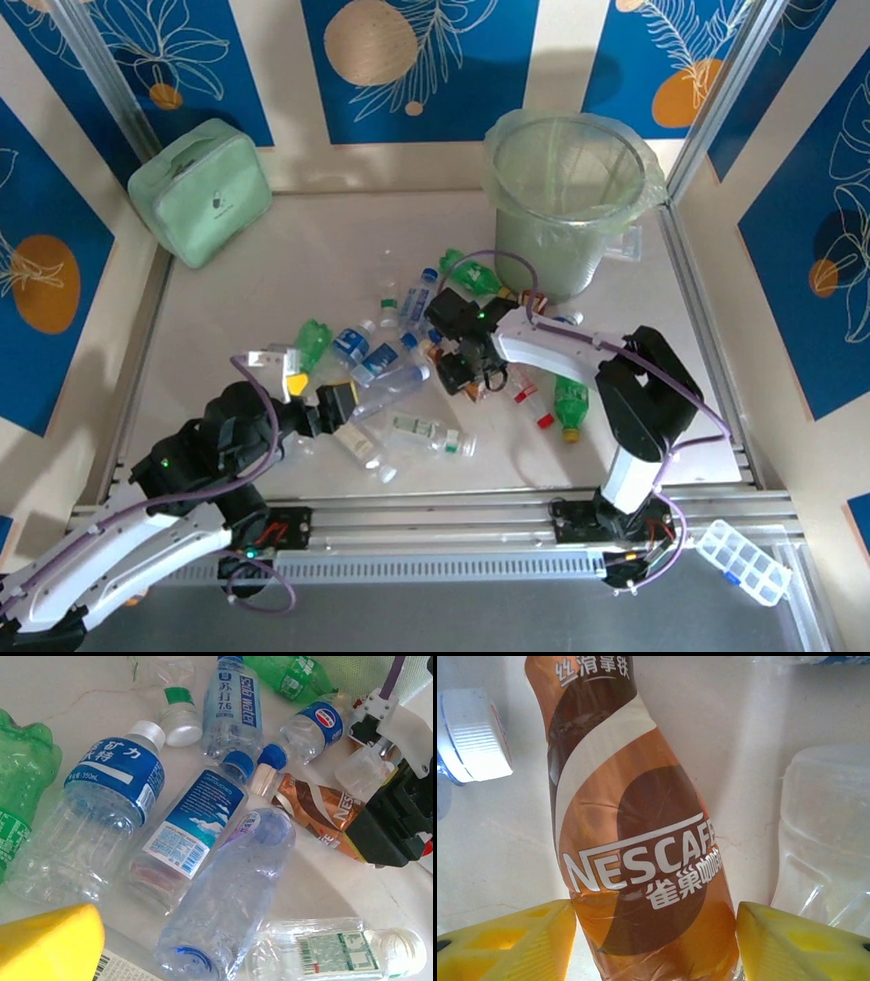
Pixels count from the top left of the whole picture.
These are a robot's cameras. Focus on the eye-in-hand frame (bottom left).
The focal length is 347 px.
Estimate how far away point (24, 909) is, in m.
0.231
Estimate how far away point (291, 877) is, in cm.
33.8
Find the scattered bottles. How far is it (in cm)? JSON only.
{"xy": [110, 802], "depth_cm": 23.8}
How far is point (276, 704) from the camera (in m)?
0.467
